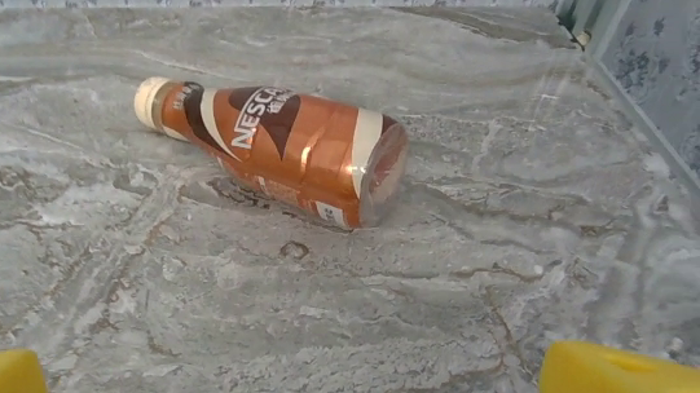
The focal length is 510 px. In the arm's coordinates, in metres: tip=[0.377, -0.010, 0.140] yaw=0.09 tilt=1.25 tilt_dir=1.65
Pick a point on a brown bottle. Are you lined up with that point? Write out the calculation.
Brown bottle: at (272, 154)
Going straight down, the gripper lands: below the picture
Offset right in the picture ≈ -0.007 m
Offset up in the picture ≈ 0.134 m
Picture right, in the arm's axes = (cos(yaw), sin(yaw)) = (cos(0.09), sin(0.09)) = (0.996, 0.090)
Picture up, in the arm's axes = (-sin(yaw), cos(yaw)) = (-0.090, 0.996)
Move = offset right × picture right + offset up × picture up = -0.007 × (0.996, 0.090) + 0.134 × (-0.090, 0.996) = (-0.019, 0.133) m
Goal = tip + move = (0.377, -0.010) + (-0.019, 0.133) = (0.358, 0.123) m
Length of the move = √((-0.019)² + 0.133²) = 0.134 m
Lined up (within 0.02 m)? 0.134 ≥ 0.02, so no
